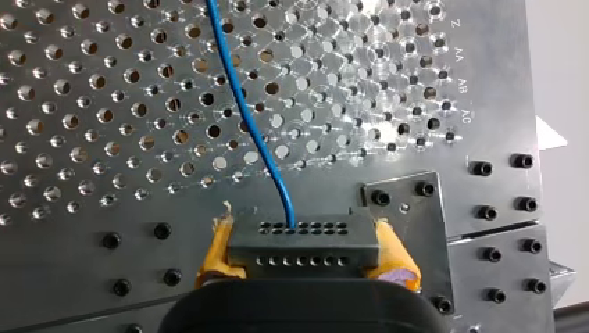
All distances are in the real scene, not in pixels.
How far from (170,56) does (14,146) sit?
0.10 metres

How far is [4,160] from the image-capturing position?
245 millimetres

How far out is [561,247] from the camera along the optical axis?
13.42 inches

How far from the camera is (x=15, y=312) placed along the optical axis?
0.26 meters

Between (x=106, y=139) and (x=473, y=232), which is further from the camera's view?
(x=473, y=232)

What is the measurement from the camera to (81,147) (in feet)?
0.82

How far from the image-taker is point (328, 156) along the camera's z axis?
0.27m

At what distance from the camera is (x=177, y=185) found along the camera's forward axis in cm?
26.0

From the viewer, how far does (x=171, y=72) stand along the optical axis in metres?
0.25

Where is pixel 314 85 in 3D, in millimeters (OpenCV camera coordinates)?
(11, -58, 261)

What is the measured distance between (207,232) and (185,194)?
28mm

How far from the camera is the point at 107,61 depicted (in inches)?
9.74

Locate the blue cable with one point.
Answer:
[243,104]

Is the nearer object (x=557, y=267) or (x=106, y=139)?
(x=106, y=139)

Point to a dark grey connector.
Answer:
[303,240]

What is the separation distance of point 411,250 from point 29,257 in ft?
0.79

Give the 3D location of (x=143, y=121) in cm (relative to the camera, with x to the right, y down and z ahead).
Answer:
(-9.2, -3.4, 25.2)

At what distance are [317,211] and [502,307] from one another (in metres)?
0.15

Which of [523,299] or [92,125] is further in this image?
[523,299]
